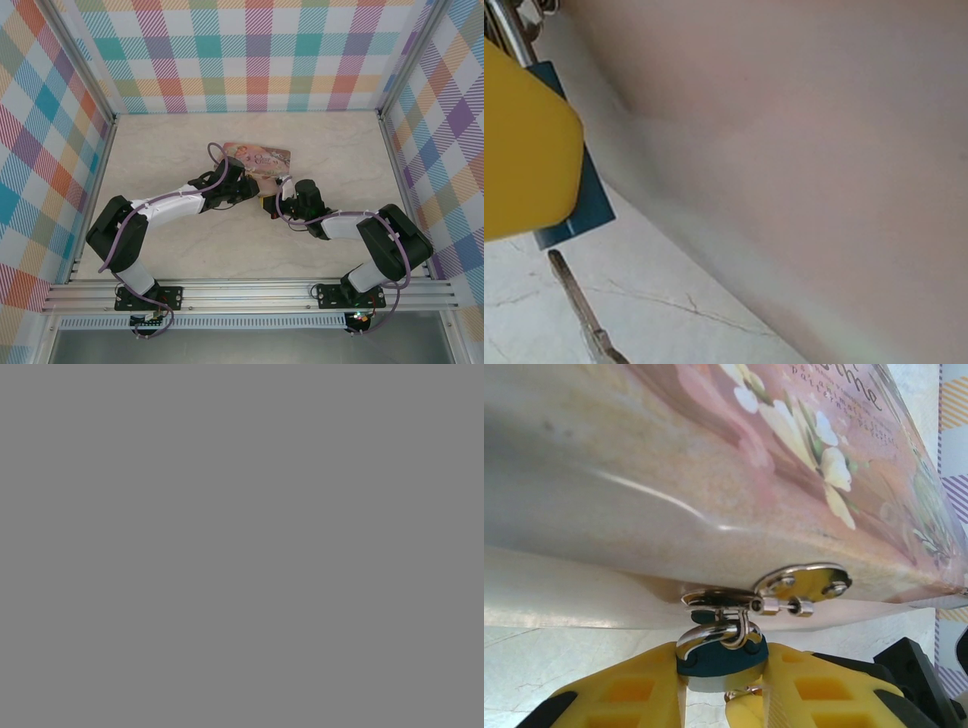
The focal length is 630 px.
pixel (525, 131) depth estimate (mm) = 74
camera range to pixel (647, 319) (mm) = 197
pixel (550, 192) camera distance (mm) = 79
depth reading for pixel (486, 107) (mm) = 68
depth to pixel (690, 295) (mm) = 194
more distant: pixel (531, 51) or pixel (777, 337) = pixel (777, 337)
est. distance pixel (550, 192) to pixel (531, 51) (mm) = 26
